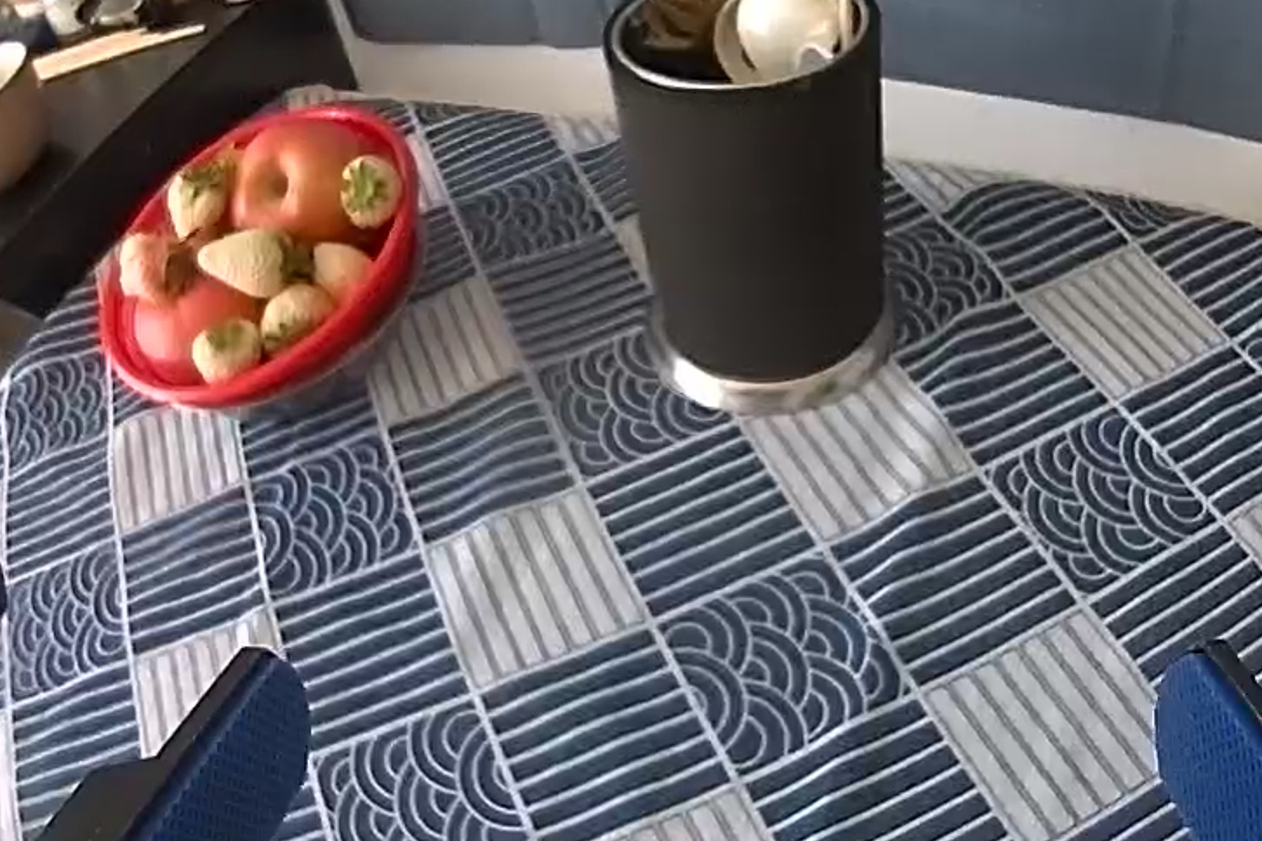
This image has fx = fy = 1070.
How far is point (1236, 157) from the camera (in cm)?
55.0
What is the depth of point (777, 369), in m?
0.463
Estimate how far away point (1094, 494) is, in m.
0.422
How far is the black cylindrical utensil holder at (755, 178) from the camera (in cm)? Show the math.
Physical size ≈ 9.8 cm
Edges: (632, 190), (879, 182)
Size in the image = √((879 - 632)² + (190 - 182)²) = 247 px
Depth = focal length × physical size / size in the image = 1070 × 9.8 / 247 = 42.5 cm
